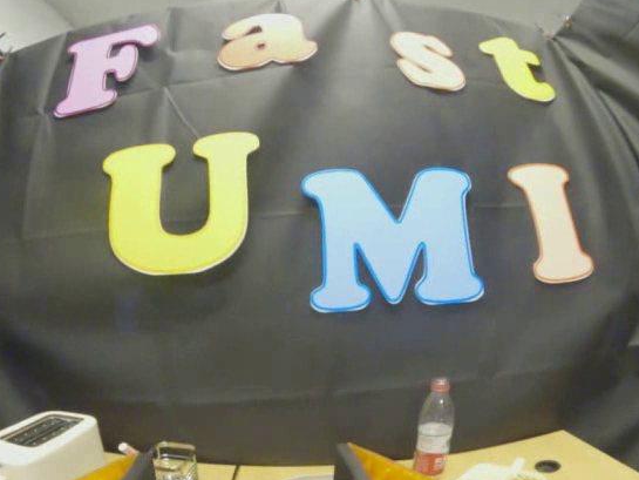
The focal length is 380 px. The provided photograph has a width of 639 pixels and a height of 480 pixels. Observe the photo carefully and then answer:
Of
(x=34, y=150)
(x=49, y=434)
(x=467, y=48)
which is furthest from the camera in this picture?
(x=467, y=48)

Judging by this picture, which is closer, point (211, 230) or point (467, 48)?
point (211, 230)

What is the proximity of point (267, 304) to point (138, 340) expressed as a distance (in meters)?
0.278

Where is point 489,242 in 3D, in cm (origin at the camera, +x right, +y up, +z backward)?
(36.2, 0.7, -73.9)

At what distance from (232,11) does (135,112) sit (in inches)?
19.28

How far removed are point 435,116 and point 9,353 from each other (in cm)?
118.1

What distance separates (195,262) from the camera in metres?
0.704

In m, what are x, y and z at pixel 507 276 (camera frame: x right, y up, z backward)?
(0.401, -0.069, -0.721)

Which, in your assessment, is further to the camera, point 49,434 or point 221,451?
point 221,451

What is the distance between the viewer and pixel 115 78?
0.806 metres

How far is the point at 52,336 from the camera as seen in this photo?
2.073 feet

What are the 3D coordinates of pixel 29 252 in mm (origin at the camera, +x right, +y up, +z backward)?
(-642, -9, -659)

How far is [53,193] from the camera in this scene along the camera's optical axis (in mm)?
701

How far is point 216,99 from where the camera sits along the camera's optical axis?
0.800 m

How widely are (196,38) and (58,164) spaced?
538mm

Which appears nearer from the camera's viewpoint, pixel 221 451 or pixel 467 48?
pixel 221 451

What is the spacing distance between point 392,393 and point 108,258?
2.161 feet

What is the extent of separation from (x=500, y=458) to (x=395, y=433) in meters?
0.241

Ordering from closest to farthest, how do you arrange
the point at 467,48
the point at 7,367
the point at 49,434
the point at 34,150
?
the point at 49,434 → the point at 7,367 → the point at 34,150 → the point at 467,48

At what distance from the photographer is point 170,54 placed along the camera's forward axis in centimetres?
83.6

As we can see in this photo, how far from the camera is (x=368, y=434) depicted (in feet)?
2.133

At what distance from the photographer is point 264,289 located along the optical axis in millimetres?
710

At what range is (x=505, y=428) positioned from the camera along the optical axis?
0.640m
